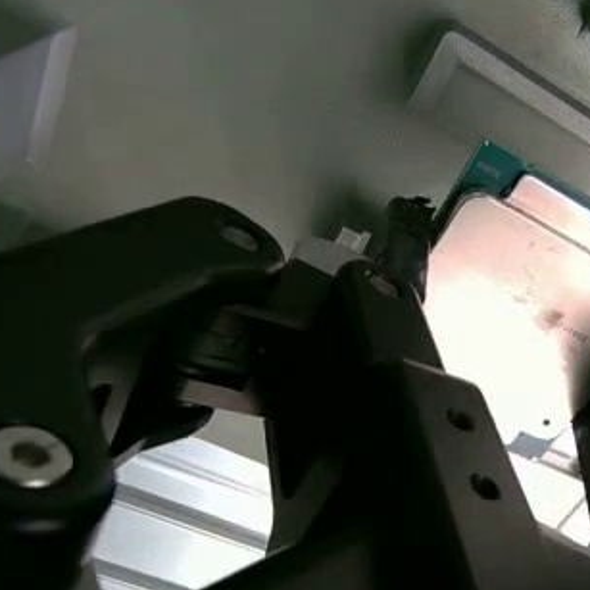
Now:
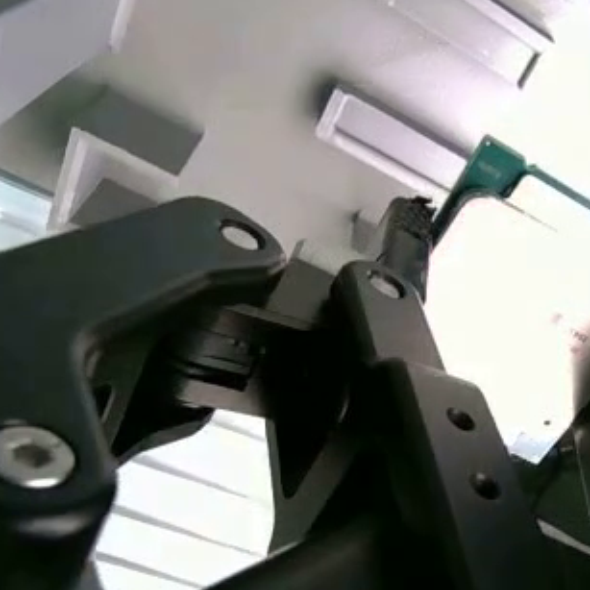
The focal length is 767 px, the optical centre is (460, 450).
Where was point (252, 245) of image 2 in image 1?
on the gripper
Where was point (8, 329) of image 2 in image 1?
on the gripper
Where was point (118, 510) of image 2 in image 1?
out of view
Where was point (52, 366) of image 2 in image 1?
on the gripper
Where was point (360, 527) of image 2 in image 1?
on the gripper
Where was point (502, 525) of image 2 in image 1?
on the gripper
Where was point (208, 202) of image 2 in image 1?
on the gripper
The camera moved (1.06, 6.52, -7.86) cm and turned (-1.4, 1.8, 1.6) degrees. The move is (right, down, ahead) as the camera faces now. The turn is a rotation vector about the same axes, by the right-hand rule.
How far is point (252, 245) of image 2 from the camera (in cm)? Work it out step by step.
Same point in image 1: it moves with the camera, so can't triangulate
Estimated depth ≈ 10.8 cm
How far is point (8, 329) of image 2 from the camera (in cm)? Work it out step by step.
Same point in image 1: it moves with the camera, so can't triangulate
Estimated depth ≈ 7.3 cm
